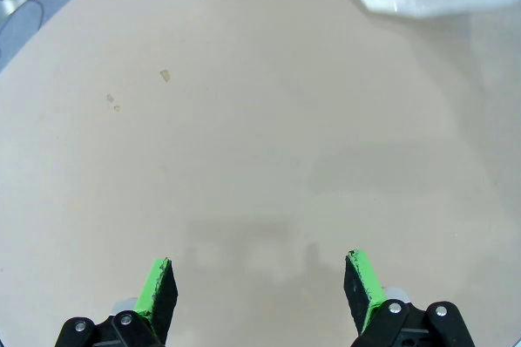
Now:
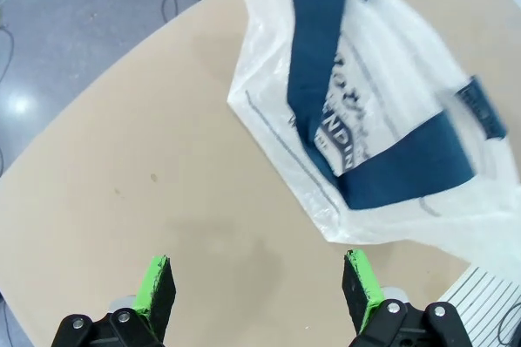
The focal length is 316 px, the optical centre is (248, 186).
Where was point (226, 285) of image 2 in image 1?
[270, 251]
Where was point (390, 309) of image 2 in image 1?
on the gripper
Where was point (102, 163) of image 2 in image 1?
[94, 62]
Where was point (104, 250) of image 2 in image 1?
[81, 187]
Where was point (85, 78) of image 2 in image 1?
hidden
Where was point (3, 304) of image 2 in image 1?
hidden
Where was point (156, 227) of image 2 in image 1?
[160, 148]
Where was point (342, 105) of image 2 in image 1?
out of view
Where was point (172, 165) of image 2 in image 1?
[195, 55]
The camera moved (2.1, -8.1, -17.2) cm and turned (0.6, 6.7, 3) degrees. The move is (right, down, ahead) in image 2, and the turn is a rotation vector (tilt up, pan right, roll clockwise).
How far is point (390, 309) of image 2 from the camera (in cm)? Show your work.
Match in image 1: it moves with the camera, so can't triangulate
Depth by eye: about 9.3 cm
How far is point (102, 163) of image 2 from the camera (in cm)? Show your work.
Match in image 1: (94, 62)
Lens distortion: too large to triangulate
Depth by eye: about 43.2 cm
